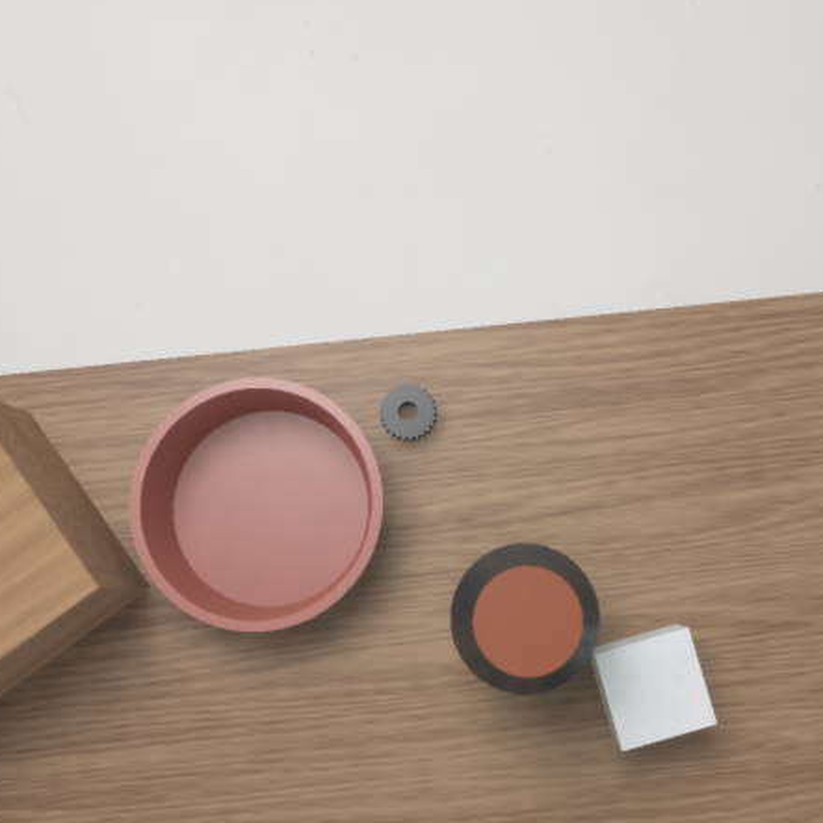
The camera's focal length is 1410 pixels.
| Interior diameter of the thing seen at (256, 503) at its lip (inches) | 3.0 inches |
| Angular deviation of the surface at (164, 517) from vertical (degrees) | 8° |
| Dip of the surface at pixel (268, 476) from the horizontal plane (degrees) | 0° |
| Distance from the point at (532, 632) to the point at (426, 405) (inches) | 4.8 inches |
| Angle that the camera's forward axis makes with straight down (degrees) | 7° |
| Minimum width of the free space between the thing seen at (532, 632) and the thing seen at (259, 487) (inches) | 1.2 inches |
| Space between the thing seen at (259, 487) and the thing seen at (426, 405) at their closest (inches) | 0.4 inches |
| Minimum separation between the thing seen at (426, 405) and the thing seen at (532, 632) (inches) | 1.8 inches |
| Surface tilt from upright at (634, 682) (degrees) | 90° |
